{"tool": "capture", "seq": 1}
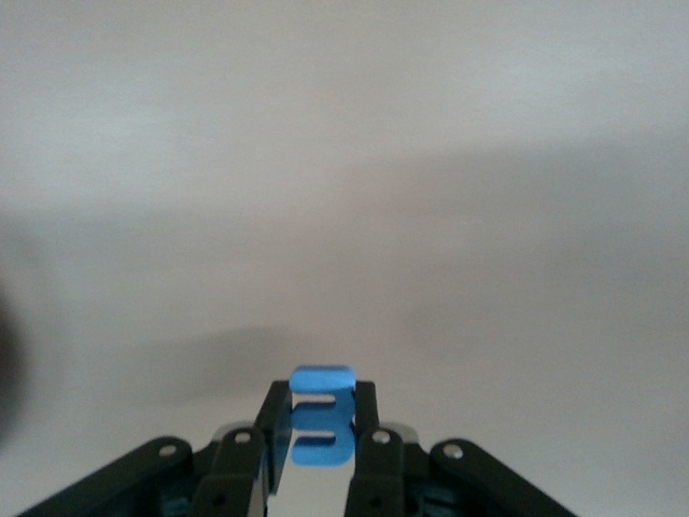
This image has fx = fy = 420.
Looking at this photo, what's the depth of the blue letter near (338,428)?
5.9 inches

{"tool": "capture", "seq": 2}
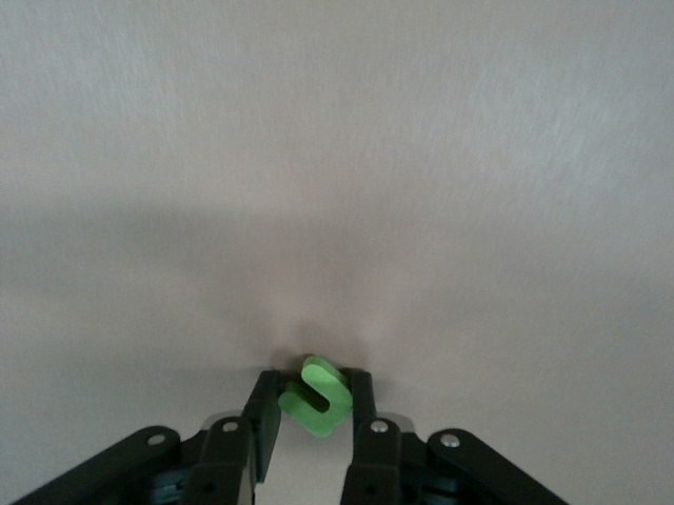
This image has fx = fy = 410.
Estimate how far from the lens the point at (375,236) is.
5.9 inches

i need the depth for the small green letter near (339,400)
5.8 inches

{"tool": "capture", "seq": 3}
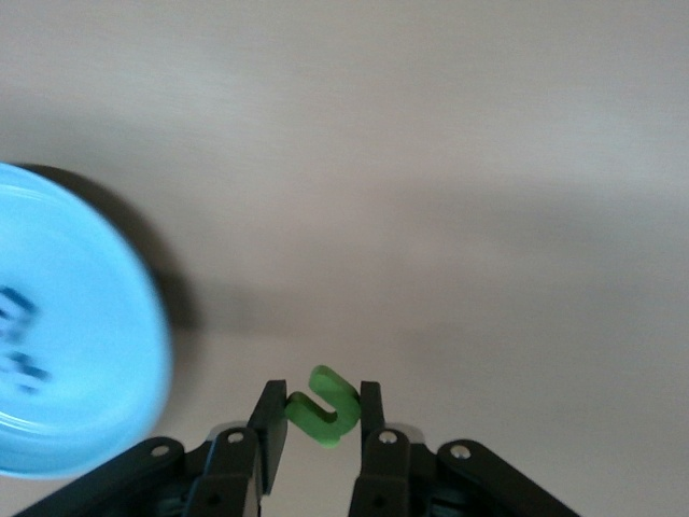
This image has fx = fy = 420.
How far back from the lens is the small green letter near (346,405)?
5.8 inches

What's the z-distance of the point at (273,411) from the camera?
5.4 inches

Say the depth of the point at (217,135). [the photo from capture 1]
8.4 inches

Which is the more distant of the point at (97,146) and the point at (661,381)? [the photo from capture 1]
The point at (661,381)

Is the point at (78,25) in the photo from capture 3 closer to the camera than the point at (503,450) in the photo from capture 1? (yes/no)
Yes

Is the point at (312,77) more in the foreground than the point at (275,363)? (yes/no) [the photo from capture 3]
Yes

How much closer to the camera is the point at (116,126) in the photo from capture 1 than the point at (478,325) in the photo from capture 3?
1.5 inches

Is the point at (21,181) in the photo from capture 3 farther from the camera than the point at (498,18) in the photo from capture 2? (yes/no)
Yes

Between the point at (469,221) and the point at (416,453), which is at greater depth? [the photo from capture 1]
The point at (469,221)

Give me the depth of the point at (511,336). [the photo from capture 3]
9.9 inches

